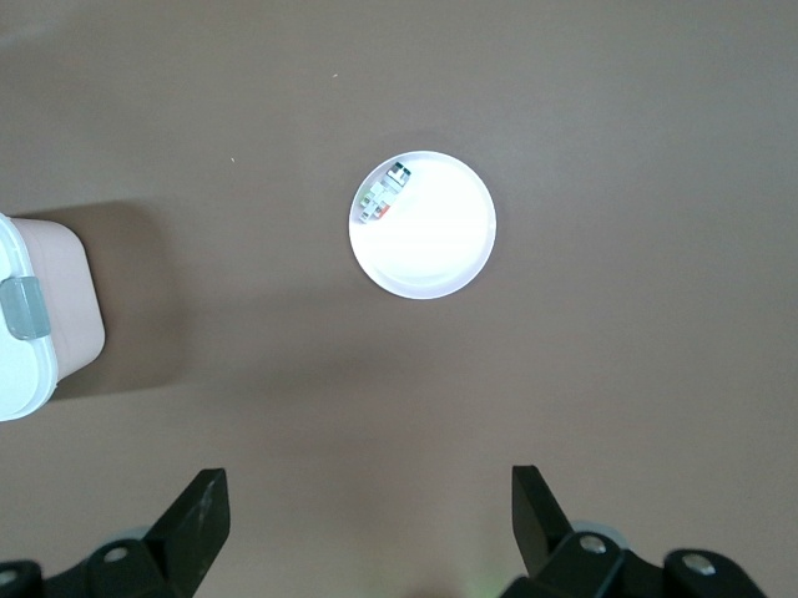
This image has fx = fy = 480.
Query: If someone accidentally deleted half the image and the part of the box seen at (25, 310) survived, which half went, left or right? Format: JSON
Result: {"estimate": "right"}
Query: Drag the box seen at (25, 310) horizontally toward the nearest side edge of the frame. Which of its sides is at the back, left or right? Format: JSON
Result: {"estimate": "right"}
